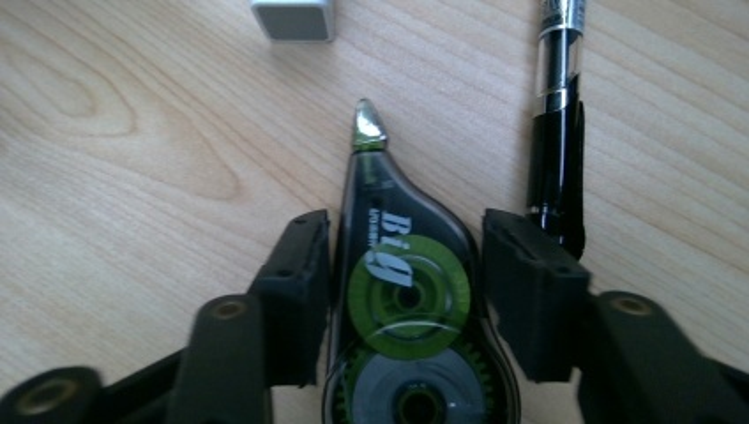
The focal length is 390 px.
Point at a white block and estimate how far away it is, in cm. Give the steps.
Position in the image: (294, 20)
Edges: (258, 21), (334, 21)
Apparent size = 334 - 258 = 76 px
Real size ~ 2.0 cm
Depth = focal length * real size / apparent size = 390 * 2.0 / 76 = 10.3 cm
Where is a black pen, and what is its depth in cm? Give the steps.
Position in the image: (555, 115)
Edges: (534, 128), (583, 128)
Apparent size = 583 - 534 = 49 px
Real size ~ 1.3 cm
Depth = focal length * real size / apparent size = 390 * 1.3 / 49 = 10.3 cm
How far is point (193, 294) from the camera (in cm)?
11.0
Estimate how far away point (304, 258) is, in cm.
7.3
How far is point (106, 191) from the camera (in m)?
0.111
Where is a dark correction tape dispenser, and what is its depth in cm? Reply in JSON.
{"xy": [401, 292], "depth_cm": 8.2}
